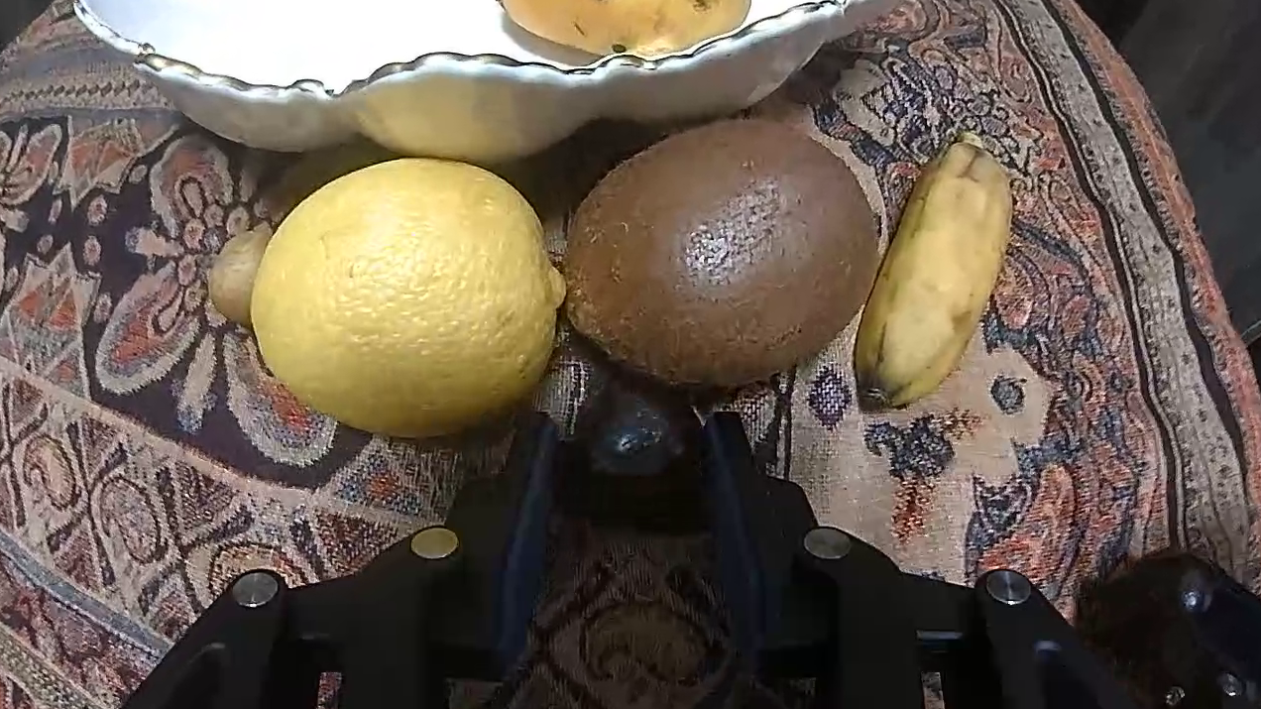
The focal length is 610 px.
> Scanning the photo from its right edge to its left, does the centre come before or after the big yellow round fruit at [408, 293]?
before
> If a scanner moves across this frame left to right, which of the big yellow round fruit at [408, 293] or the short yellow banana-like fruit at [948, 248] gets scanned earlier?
the big yellow round fruit
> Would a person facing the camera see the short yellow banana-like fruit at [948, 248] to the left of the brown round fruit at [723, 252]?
yes
